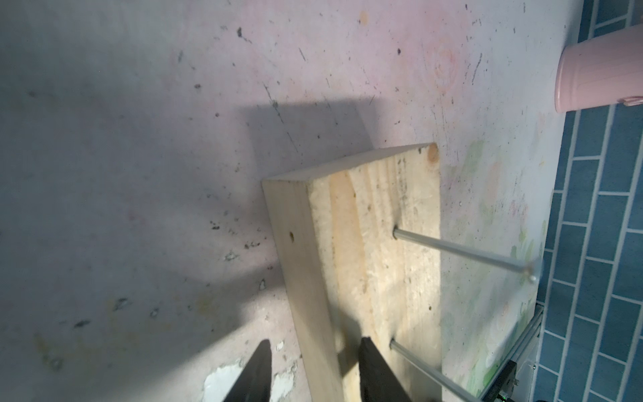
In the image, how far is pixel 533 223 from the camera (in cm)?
38.7

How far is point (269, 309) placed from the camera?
0.370 ft

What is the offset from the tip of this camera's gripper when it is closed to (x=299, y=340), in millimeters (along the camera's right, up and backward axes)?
(-8, -12, -26)

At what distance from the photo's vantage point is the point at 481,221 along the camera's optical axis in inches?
10.06

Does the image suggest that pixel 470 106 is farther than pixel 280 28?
Yes

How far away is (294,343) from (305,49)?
14.0 cm

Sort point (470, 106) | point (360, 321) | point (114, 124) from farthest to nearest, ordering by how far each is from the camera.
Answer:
point (470, 106)
point (360, 321)
point (114, 124)

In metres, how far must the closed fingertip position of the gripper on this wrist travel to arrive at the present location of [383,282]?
0.04

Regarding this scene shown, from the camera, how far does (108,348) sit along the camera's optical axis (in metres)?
0.08

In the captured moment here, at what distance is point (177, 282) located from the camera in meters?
0.09

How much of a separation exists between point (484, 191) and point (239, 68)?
0.894 feet

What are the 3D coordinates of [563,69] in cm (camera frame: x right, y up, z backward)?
(37.2, 20.5, -33.8)

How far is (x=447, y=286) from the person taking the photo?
229mm

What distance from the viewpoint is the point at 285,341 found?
12.1 cm

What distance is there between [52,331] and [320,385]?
4.20 inches

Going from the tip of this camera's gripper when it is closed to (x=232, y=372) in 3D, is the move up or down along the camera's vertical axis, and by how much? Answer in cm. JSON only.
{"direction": "down", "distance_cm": 1.9}

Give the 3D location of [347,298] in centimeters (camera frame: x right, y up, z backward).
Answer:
(1.3, -3.0, -8.7)

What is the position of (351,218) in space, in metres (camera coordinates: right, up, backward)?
(0.014, -0.001, -0.084)

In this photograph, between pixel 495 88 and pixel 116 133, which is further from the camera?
pixel 495 88

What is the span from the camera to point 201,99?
0.09 metres

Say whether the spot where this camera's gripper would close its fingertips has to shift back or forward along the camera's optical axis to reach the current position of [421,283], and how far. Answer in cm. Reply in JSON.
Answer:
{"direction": "forward", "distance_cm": 2.2}

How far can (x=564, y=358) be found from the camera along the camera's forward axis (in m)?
0.52

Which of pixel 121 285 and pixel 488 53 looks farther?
pixel 488 53

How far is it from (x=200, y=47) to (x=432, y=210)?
0.395 ft

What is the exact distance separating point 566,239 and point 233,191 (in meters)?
0.70

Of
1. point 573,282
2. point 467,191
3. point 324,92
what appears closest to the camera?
point 324,92

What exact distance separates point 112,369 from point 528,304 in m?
0.64
